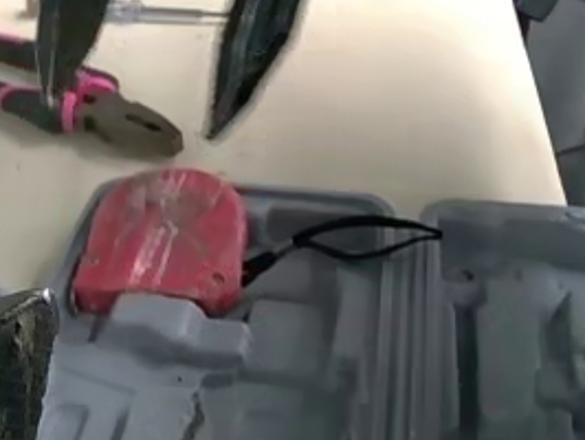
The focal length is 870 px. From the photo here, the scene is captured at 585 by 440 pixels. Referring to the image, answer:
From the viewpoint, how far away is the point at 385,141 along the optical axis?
393mm

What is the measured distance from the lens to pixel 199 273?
0.979ft

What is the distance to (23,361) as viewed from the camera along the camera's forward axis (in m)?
0.091

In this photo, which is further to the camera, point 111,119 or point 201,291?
point 111,119

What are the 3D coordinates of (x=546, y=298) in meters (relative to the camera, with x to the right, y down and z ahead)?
(0.087, 0.027, 0.295)

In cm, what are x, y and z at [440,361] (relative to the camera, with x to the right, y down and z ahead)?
(4.7, 4.5, 27.1)

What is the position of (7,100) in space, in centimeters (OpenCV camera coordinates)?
(-13.3, -5.6, 40.1)

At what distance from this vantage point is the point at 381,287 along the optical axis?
293 mm

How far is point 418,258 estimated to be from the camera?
306 mm

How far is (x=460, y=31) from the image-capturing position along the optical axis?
48.2 cm

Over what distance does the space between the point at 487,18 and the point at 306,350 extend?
0.288 m

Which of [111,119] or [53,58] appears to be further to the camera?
[111,119]

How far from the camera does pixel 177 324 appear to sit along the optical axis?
0.928ft

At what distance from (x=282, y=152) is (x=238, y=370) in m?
0.140

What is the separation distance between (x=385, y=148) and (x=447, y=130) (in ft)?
0.109

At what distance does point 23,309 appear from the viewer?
9.2cm

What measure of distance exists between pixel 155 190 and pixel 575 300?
0.156 m

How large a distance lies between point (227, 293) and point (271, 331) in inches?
0.81

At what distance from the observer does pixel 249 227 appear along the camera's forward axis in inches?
12.88

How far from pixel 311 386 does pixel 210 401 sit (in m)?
0.031
